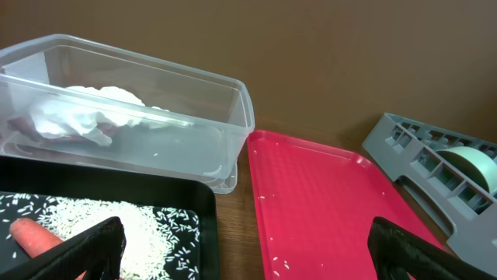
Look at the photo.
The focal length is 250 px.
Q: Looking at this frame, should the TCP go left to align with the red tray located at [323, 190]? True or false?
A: false
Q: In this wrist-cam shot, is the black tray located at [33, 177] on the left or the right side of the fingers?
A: left
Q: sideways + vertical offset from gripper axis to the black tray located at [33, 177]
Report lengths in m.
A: 0.223 m left, 0.076 m down
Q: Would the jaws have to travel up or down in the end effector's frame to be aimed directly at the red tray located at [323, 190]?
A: down
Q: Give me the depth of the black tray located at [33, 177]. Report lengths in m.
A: 0.258 m
